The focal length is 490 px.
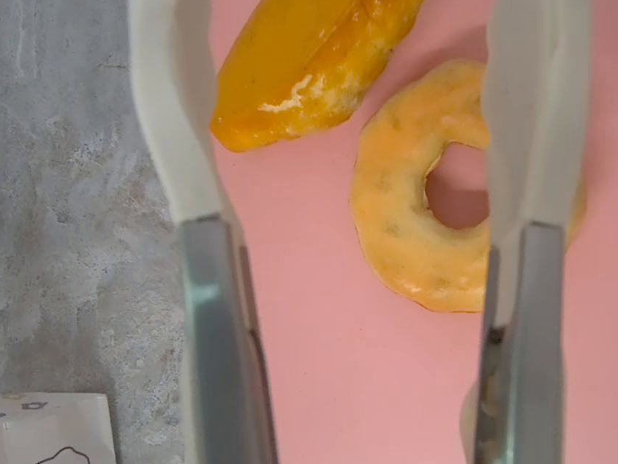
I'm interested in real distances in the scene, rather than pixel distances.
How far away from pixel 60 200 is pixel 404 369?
0.861ft

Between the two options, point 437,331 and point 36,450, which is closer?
point 437,331

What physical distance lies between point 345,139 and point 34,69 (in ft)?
0.820

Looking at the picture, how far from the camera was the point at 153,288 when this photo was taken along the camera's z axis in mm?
325

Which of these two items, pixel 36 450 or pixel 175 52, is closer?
pixel 175 52

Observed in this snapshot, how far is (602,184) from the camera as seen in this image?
0.651 feet

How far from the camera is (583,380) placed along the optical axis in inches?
7.81

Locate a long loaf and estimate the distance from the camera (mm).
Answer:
(318, 42), 206 mm

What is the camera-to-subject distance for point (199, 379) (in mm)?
79

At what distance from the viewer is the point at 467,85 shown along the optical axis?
0.205 metres

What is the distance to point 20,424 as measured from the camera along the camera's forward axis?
0.291 m

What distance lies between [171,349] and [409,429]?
156 millimetres

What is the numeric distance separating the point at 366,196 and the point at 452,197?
4.1cm

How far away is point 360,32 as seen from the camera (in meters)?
0.201

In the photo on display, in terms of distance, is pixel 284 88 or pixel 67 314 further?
pixel 67 314

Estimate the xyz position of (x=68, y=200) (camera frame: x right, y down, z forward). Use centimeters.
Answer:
(-15.7, -1.9, 36.4)

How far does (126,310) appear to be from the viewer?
0.335 metres

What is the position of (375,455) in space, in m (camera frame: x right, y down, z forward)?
(0.035, 0.107, 0.245)

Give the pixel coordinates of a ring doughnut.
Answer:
[409, 217]
